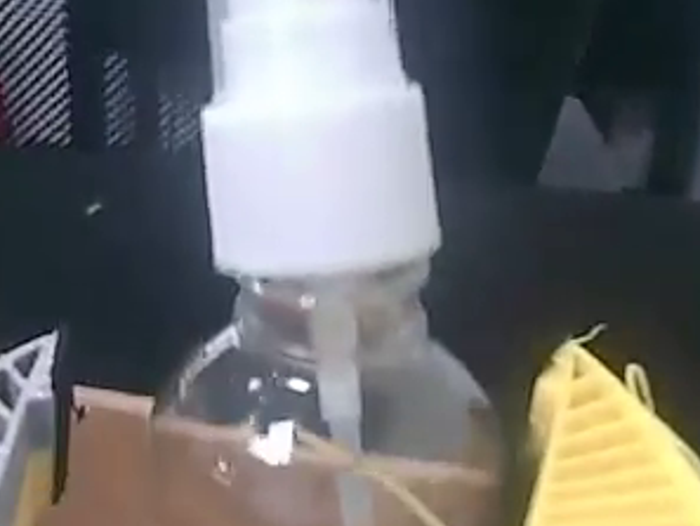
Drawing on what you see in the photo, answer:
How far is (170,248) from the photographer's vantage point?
1.305 feet

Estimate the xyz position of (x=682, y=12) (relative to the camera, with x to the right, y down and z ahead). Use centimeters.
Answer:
(41.7, -31.9, 142.5)

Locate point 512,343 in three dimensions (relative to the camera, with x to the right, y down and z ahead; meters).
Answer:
(0.051, 0.025, 0.358)

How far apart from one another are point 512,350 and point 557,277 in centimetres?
5.7

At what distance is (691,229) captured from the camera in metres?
0.449

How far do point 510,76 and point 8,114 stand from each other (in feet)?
0.645

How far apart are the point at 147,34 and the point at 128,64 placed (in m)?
0.016

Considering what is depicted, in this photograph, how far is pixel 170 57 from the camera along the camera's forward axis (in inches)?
15.87

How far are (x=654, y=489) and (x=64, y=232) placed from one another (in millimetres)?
329

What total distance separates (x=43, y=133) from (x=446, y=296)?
173mm

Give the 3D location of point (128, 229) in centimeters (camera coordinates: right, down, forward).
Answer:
(-8.5, -1.2, 40.7)

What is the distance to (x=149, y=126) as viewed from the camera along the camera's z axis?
16.67 inches

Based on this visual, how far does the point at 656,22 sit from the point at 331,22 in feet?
4.628

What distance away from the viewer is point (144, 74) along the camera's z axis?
0.407 metres

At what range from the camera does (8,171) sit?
0.424 meters

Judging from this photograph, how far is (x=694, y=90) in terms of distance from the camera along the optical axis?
1488 millimetres

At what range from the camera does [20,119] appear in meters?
0.417

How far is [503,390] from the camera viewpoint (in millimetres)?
331
